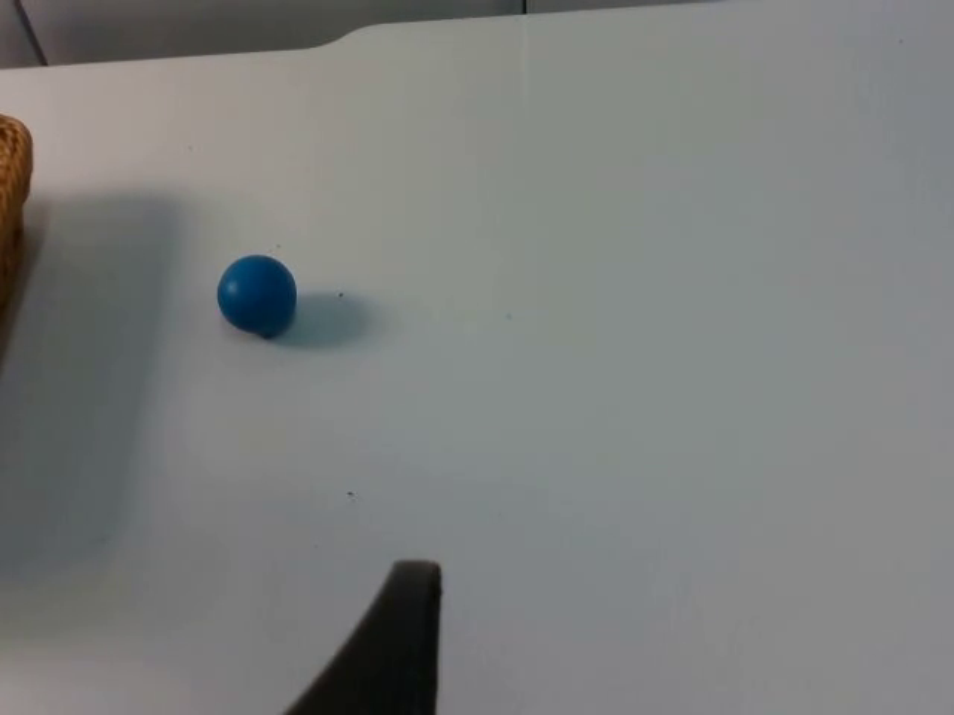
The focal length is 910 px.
To grasp the blue ball, the gripper must open about 4.1 cm.
